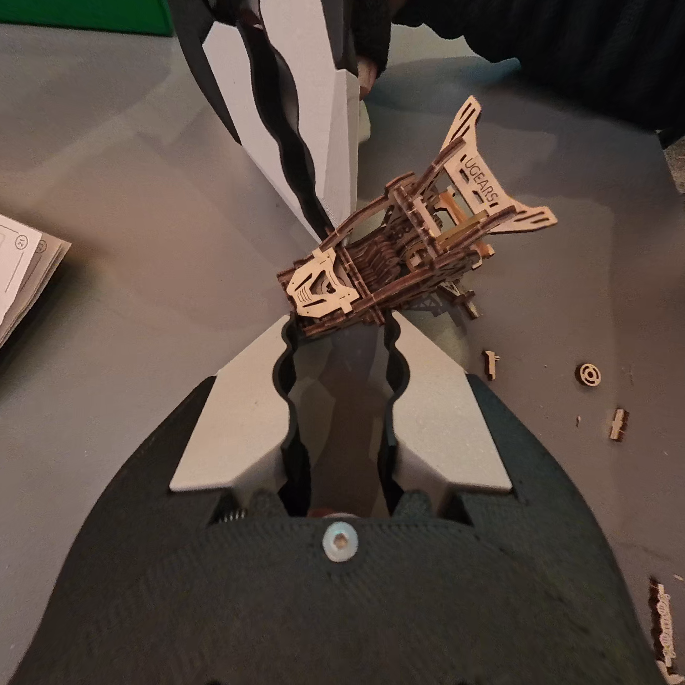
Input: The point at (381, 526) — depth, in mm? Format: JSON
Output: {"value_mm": 51}
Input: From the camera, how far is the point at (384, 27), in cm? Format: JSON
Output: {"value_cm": 12.1}
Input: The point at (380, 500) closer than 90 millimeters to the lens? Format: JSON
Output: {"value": false}
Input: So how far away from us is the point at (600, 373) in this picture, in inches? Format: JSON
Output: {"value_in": 6.7}
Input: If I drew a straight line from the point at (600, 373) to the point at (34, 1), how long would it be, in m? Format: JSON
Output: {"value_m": 0.393}
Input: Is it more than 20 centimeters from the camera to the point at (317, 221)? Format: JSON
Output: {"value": false}
